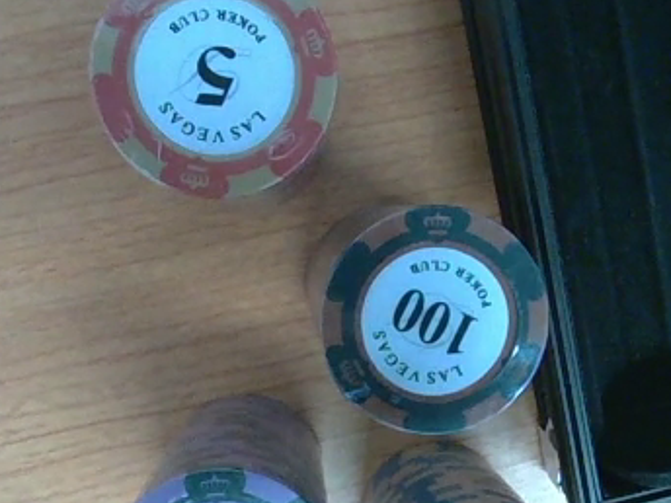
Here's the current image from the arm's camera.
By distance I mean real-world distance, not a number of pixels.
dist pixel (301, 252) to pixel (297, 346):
2.4 cm.
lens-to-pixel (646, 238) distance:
18.9 cm.
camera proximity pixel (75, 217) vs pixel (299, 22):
Pixel (299, 22).
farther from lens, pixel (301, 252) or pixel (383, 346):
Pixel (301, 252).
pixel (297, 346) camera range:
19.8 cm.
